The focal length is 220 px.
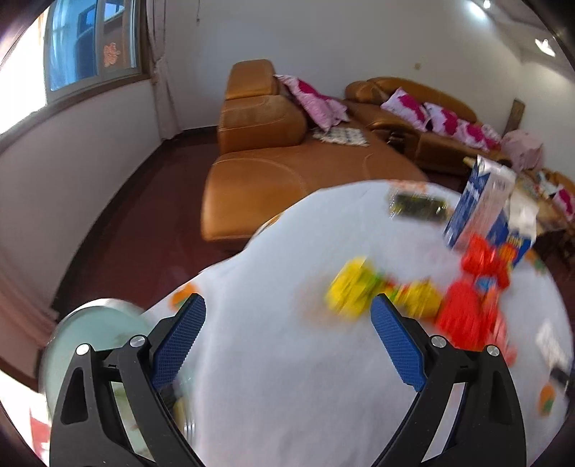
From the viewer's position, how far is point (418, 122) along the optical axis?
163.1 centimetres

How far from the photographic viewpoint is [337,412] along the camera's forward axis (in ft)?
0.393

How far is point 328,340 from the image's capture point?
16.4 centimetres

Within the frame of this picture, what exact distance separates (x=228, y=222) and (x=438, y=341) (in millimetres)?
698

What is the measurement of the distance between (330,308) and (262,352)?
0.229ft

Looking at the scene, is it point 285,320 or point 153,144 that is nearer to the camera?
point 285,320

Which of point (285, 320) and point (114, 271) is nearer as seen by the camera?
point (285, 320)

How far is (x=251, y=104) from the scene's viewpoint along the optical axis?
0.947m

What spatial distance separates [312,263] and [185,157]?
2.152 meters

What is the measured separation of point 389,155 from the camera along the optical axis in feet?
3.319

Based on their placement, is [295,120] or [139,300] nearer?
[139,300]

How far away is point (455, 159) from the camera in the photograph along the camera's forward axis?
62.97 inches

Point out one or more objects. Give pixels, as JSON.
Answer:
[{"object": "pale green trash bin", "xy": [93, 331]}]

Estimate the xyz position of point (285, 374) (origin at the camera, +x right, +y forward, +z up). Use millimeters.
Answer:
(-2, 141, -102)

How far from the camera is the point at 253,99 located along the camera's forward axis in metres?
0.977

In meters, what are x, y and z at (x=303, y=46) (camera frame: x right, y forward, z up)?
(0.162, 1.683, 1.979)

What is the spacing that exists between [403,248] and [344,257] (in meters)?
0.082

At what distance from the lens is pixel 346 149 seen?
1023mm
